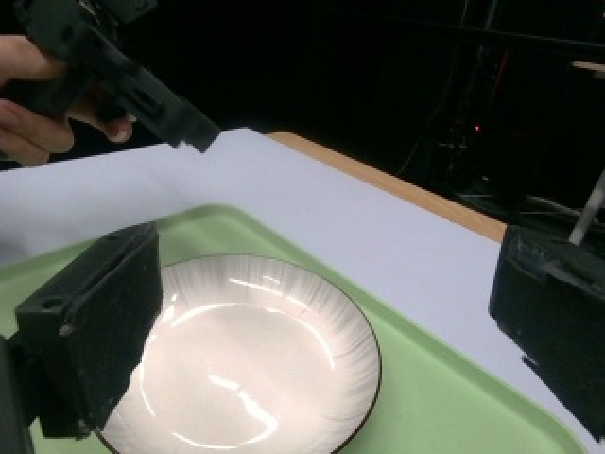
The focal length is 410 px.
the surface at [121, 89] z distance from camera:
21.6 centimeters
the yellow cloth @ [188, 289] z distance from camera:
not in frame
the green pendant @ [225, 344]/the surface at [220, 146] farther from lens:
not visible
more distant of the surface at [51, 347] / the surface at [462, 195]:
the surface at [462, 195]
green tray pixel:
[452, 377]
